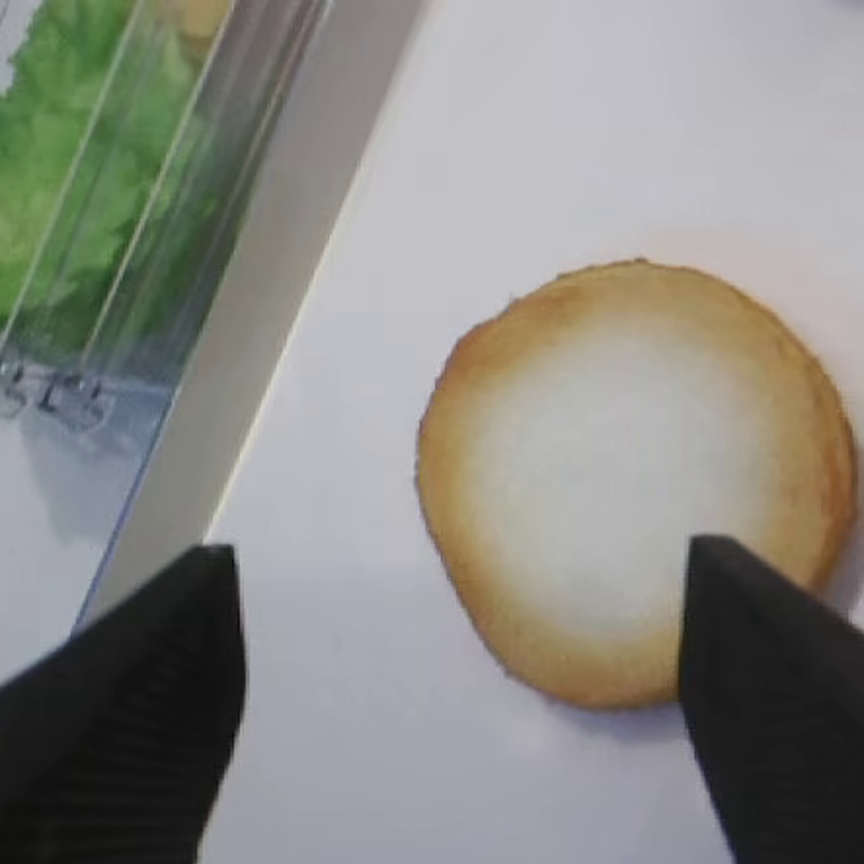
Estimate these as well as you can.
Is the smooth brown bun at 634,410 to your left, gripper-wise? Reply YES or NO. NO
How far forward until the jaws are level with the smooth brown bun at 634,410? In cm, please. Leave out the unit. 7.4
